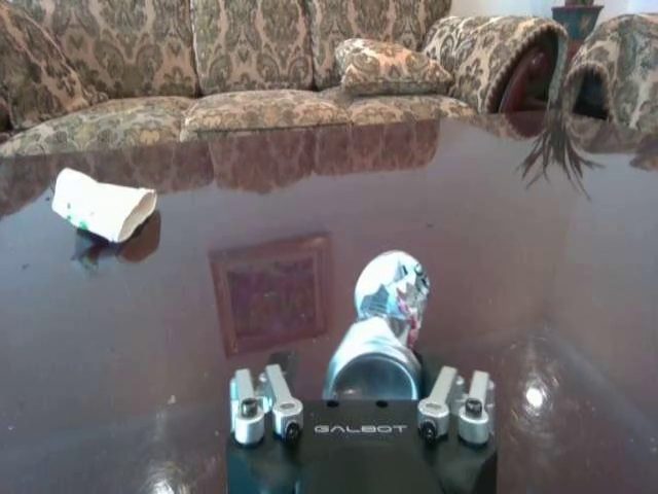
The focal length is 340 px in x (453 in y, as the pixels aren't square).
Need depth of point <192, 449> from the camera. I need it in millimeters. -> Approximately 196 mm.
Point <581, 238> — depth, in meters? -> I'd estimate 0.382 m.
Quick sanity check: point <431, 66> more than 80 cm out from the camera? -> Yep
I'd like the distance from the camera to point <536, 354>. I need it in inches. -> Roughly 9.8 in.
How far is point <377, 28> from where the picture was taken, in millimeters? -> About 1627 mm from the camera.
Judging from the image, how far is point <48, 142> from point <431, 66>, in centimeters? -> ~131.9 cm
